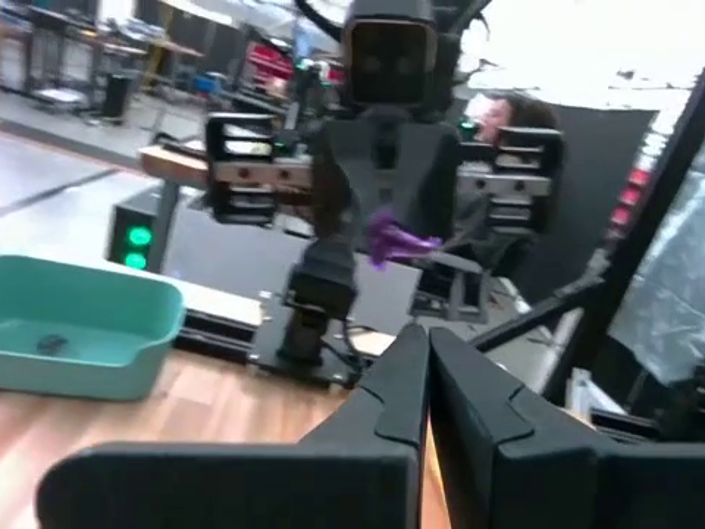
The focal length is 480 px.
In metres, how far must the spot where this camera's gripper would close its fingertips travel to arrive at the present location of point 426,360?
0.026

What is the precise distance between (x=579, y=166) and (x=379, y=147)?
369.7 cm

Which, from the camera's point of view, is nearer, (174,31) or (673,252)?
(673,252)

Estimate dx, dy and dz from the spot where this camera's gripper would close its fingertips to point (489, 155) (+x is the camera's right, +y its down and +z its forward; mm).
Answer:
(55, -79, 142)

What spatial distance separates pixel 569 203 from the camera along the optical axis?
11.370 feet

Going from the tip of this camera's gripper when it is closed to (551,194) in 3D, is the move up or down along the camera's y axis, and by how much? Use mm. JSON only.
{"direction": "up", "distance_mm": 58}

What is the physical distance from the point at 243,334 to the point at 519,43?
4995mm

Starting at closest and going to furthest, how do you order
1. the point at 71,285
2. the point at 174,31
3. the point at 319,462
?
1. the point at 319,462
2. the point at 71,285
3. the point at 174,31

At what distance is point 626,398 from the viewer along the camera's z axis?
2.523m

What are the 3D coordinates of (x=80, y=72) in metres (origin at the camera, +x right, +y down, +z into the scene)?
(-2.839, -2.008, 5.176)

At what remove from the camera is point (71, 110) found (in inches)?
206.85

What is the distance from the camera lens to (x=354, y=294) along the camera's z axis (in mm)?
586

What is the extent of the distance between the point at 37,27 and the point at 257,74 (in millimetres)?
2873

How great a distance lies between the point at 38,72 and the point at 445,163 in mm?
6162

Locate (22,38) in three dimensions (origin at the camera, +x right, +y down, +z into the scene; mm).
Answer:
(-3334, -2291, 5064)

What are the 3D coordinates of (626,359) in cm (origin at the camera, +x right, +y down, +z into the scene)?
(156.7, 54.1, 259.0)

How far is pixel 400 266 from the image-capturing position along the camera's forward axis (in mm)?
1643

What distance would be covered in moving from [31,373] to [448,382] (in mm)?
497

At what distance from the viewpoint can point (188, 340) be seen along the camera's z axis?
61.1cm

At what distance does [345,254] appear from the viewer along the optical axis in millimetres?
607

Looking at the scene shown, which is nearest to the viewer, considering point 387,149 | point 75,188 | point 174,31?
point 387,149

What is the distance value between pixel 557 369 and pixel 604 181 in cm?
293.1

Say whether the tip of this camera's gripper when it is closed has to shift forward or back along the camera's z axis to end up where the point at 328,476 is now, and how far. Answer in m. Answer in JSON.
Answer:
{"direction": "back", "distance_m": 0.074}

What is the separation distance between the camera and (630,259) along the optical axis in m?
0.573

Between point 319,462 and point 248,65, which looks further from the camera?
point 248,65

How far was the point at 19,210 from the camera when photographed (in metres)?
2.914

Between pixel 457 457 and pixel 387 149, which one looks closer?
pixel 457 457
